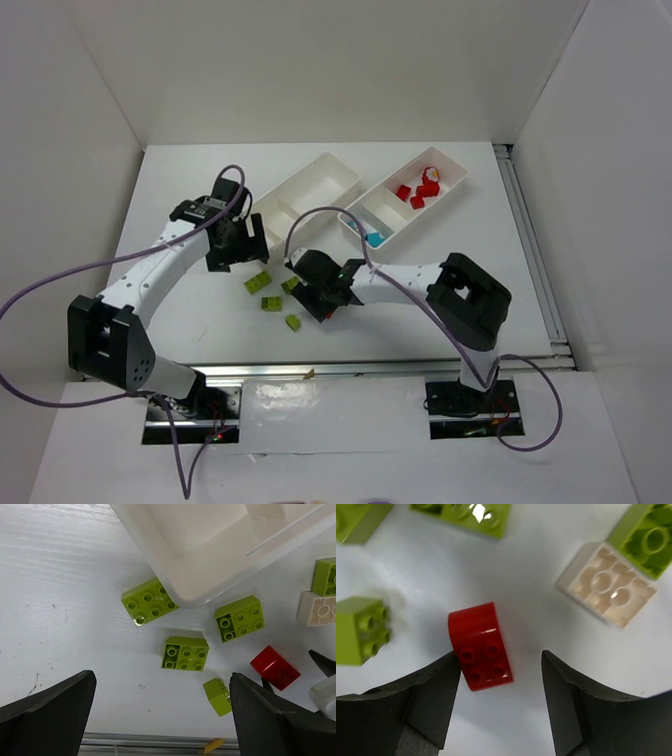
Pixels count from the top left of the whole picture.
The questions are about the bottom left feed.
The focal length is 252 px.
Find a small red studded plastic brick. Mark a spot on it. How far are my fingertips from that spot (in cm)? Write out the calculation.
Where the fingertips would meet: pixel (159, 677), depth ≈ 14.9 cm
Small red studded plastic brick: pixel (275, 667), depth ≈ 29.6 cm
Forward = object depth − fingertip depth = 29.6 − 14.9 = 14.7 cm
Right of the fingertips ≈ 13.1 cm
Down from the fingertips ≈ 0.4 cm
Straight-line distance = √(forward² + right² + down²) = √(14.7² + 13.1² + 0.4²) = 19.7 cm
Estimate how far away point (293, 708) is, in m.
0.090
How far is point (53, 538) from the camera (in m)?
0.212
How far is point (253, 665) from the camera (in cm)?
30.1
